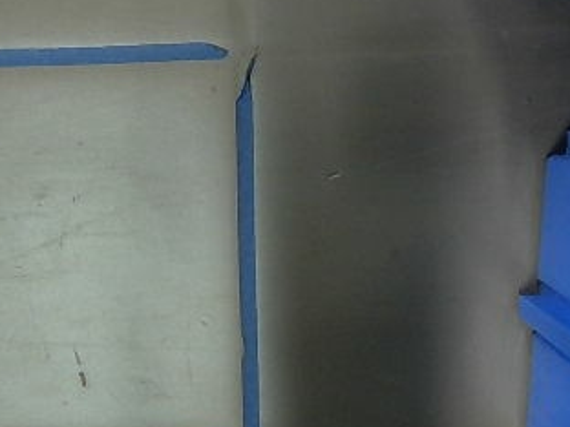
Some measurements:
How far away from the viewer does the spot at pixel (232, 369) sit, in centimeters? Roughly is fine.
51 cm
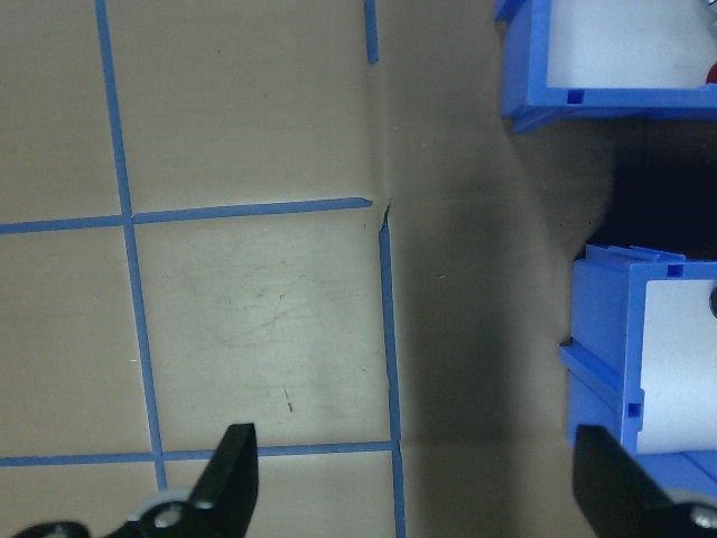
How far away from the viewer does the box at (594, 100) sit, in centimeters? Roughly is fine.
33 cm
